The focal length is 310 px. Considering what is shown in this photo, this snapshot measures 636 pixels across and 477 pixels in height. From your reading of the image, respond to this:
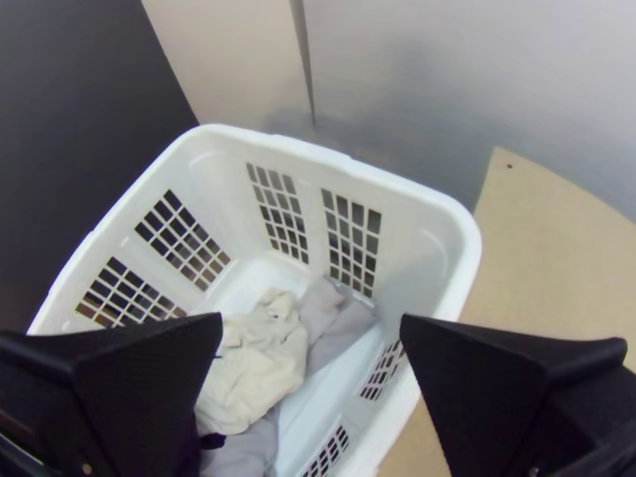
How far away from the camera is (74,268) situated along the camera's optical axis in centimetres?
30.2

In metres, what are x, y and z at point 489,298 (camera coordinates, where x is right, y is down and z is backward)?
(0.146, 0.050, -0.225)

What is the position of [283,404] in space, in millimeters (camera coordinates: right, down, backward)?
(-51, 253, -416)

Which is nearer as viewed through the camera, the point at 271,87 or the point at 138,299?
the point at 138,299

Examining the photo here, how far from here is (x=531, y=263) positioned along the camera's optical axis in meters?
0.23

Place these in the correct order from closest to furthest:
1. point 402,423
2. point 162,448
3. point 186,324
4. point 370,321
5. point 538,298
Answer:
point 162,448, point 186,324, point 402,423, point 538,298, point 370,321

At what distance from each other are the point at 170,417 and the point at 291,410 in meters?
0.40

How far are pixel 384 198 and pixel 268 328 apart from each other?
274 mm

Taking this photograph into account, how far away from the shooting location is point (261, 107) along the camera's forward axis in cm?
73.8

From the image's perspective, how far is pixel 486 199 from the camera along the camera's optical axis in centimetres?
27.7

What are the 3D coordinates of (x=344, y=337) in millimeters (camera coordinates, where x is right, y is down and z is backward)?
(40, 151, -447)

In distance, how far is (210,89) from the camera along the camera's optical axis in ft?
2.62

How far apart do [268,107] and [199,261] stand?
44.5 cm

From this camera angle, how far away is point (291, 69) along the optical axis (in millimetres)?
576

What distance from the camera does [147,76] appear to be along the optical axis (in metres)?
0.76

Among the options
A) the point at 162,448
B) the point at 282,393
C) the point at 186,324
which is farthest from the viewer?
the point at 282,393

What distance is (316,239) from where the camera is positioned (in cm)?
43.7

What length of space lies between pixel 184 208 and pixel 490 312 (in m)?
0.42

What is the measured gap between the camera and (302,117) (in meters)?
0.68

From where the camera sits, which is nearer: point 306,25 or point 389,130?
point 306,25

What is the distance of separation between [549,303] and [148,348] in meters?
0.29

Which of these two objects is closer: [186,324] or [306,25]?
[186,324]

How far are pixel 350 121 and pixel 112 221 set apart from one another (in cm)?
48.4
